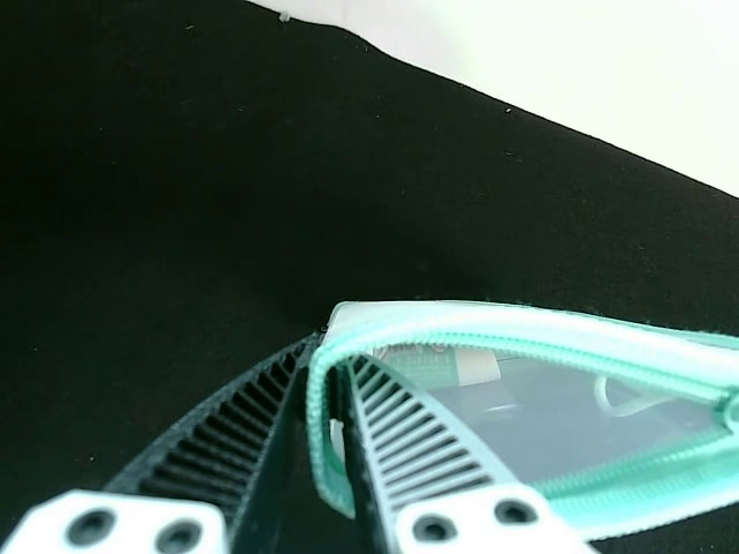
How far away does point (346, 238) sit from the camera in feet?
0.944

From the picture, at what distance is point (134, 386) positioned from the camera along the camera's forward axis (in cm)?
25.2

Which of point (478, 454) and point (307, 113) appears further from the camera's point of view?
point (307, 113)

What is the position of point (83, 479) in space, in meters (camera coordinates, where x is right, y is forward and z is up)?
(-0.124, 0.239, -0.095)

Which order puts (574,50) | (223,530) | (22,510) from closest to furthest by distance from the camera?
(223,530) → (22,510) → (574,50)

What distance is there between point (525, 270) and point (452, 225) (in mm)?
50

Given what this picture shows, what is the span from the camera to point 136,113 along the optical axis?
28.1 centimetres

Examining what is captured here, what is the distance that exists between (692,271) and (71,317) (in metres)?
0.353

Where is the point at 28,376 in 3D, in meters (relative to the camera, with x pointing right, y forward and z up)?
(-0.153, 0.245, -0.049)

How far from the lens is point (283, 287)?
0.275 metres

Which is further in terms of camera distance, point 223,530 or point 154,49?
point 154,49

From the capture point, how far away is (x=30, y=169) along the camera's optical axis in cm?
26.5

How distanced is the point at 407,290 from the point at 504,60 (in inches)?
6.30

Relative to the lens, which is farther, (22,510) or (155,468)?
(22,510)

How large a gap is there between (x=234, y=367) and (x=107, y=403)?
60mm

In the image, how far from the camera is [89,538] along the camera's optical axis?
2.90 inches

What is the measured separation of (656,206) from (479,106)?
128 millimetres

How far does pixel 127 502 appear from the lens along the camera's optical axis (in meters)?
0.078

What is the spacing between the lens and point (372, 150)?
30.3 centimetres

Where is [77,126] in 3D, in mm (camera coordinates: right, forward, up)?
(-145, 274, 75)

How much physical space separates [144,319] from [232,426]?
0.172 m

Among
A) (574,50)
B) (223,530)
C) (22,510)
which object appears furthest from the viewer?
(574,50)

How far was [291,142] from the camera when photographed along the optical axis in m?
0.295
